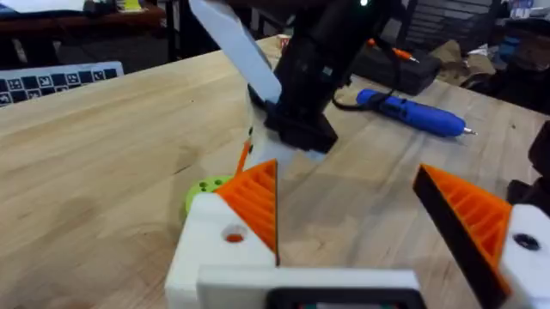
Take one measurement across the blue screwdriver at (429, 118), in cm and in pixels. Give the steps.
True size ≈ 24.0 cm
Opposite edges: (358, 97), (475, 133)
Size in pixels = sqrt((475 - 358)^2 + (133 - 97)^2) = 122 px
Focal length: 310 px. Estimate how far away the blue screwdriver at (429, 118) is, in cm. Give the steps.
Distance = focal length * true size / size in pixels = 310 * 24.0 / 122 = 61.0 cm
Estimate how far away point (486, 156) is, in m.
0.566
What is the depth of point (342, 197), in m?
0.427
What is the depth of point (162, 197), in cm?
38.6
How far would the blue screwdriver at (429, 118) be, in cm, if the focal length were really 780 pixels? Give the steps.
Distance = focal length * true size / size in pixels = 780 * 24.0 / 122 = 153.4 cm
